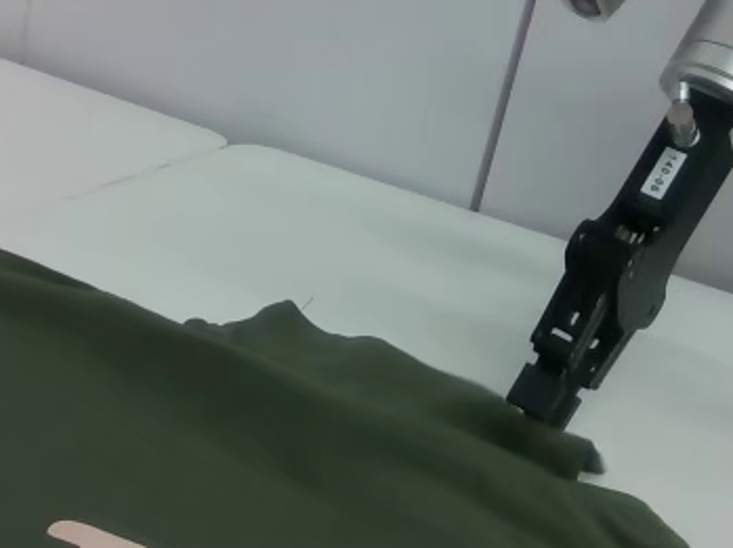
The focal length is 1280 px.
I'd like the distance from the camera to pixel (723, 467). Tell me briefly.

I'd estimate 22.9 inches.

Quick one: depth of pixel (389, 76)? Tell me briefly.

That's 34.4 inches.

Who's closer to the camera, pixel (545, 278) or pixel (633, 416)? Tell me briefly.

Should be pixel (633, 416).

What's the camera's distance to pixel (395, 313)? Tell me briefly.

Pixel (395, 313) sits about 26.3 inches away.

